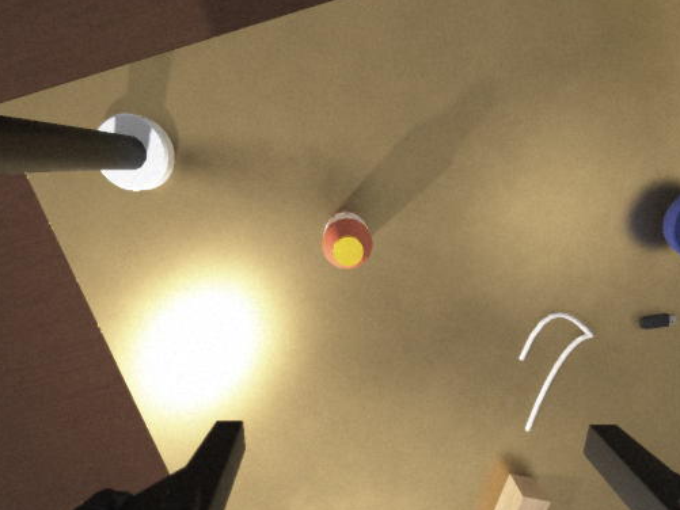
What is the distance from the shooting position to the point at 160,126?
420 millimetres

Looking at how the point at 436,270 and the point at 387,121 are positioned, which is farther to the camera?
the point at 436,270

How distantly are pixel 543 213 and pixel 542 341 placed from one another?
0.616ft

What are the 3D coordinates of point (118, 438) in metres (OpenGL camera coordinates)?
(-0.852, -0.707, -1.302)

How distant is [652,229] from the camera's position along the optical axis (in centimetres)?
45.6

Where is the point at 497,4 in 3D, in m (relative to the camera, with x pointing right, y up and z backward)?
(0.182, 0.290, -0.391)

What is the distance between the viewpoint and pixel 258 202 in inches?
17.45

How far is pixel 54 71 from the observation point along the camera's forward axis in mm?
994

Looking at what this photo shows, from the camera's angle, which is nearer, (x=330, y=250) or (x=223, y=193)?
(x=330, y=250)

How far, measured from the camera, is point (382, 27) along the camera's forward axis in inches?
15.57

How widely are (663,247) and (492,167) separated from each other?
0.267 meters

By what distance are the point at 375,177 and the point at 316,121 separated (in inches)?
3.94

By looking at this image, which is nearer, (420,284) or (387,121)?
(387,121)

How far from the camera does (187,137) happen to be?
42.3cm

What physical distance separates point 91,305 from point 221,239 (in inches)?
8.40

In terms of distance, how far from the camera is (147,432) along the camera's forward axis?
129.6 centimetres

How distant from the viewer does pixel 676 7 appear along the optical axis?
1.289 ft
